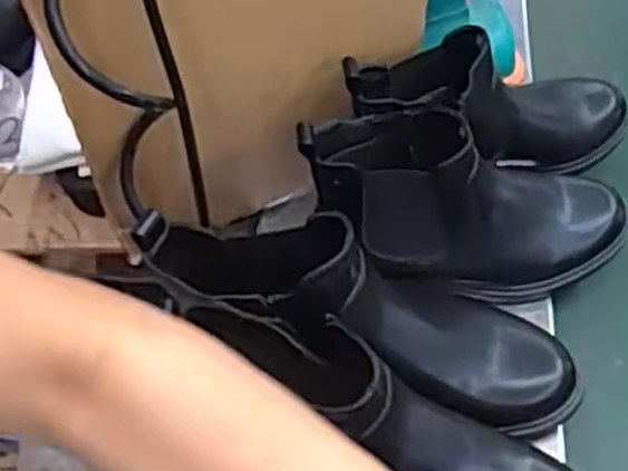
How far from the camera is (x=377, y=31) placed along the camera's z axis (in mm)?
628

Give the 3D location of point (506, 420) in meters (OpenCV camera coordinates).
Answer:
(0.129, 0.124, 0.583)

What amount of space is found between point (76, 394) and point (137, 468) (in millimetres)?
44

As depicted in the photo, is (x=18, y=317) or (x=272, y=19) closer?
(x=18, y=317)

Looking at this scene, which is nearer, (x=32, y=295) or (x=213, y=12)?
(x=32, y=295)

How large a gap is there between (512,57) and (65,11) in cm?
42.1

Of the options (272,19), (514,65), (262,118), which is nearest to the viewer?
(272,19)

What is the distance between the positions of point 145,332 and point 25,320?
0.043m

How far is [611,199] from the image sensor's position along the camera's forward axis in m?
0.659

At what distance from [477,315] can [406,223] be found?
0.282 ft

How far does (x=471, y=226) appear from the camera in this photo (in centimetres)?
59.3

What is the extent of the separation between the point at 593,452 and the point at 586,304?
5.31 inches

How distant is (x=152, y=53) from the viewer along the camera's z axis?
0.500 m

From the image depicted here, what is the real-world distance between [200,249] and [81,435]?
0.189 meters

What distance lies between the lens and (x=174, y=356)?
36.2 cm

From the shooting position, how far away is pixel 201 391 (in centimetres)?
36.5

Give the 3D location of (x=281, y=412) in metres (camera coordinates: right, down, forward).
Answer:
(-0.013, 0.074, 0.381)

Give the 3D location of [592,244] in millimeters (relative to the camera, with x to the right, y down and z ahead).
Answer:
(215, 8, 659)

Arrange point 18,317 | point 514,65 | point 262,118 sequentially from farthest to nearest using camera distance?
point 514,65, point 262,118, point 18,317

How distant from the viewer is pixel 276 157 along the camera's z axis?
678 mm

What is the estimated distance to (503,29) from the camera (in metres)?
0.751

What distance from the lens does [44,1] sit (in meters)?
0.466

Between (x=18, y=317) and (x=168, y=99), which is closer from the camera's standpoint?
(x=18, y=317)
